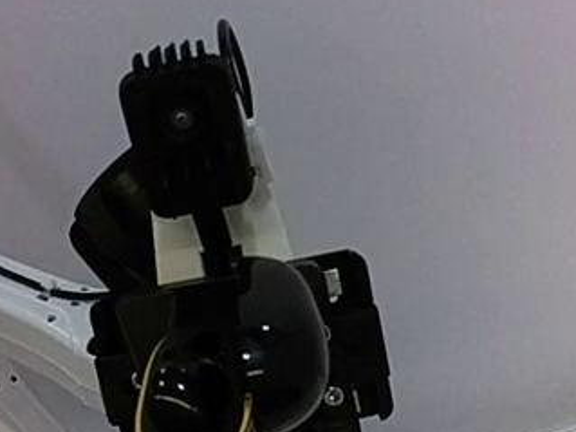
depth reading for point (x=73, y=333): 339 mm
viewer distance to point (x=410, y=268): 594 mm
how much farther point (x=46, y=248) is than point (x=139, y=275): 352 mm
point (x=557, y=387)/point (x=535, y=62) farther from lens: point (x=557, y=387)
